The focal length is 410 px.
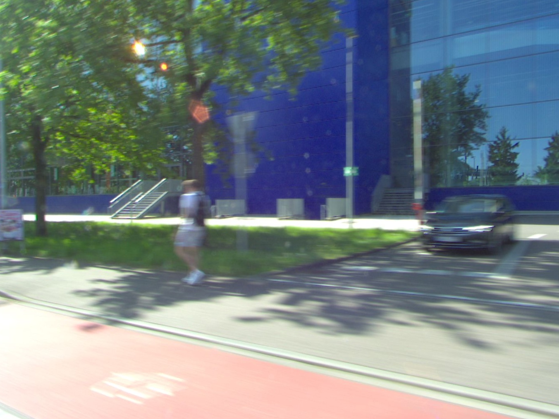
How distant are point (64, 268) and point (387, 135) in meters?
25.8

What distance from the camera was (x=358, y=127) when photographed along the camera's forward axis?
82.0ft

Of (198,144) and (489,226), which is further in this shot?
(198,144)

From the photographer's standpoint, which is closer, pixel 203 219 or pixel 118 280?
pixel 203 219

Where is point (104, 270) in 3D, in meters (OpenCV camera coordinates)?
(-3.71, 1.25, 8.57)

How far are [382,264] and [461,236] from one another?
2.27 m

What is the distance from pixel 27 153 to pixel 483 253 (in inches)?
823

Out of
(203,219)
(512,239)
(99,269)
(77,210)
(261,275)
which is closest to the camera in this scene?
(203,219)

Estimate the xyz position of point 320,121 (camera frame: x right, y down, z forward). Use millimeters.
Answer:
(2623, -5464, 26158)

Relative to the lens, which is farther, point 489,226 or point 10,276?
point 489,226

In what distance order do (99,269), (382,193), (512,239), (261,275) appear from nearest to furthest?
(261,275), (99,269), (512,239), (382,193)

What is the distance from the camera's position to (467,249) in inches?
390

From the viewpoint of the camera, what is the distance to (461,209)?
12.9m

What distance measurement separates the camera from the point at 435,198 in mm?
29326

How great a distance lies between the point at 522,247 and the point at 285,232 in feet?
27.6

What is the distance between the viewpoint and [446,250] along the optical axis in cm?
1140

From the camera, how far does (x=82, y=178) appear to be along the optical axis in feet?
75.9

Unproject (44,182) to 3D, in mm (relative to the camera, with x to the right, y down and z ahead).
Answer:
(-10517, -1161, 17985)

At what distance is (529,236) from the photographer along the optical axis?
15.2m

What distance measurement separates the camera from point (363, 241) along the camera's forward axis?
1283cm

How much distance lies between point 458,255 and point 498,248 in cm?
212

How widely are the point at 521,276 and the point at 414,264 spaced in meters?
2.26

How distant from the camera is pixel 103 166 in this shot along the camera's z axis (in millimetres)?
23996
